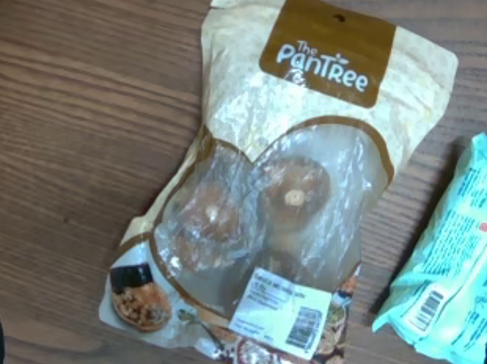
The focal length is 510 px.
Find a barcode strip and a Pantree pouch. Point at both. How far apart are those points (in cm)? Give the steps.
Barcode strip: pixel (302, 336), depth ~ 27.7 cm
Pantree pouch: pixel (231, 281), depth ~ 27.9 cm
Offset across the image ~ 4.8 cm
Depth offset = 27.9 - 27.7 = 0.2 cm
Straight-line distance = sqrt(offset across the image**2 + depth offset**2) = sqrt(4.8**2 + 0.2**2) = 4.8 cm
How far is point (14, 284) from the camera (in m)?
0.32
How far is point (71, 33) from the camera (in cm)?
32.1
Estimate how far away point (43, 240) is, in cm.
31.5
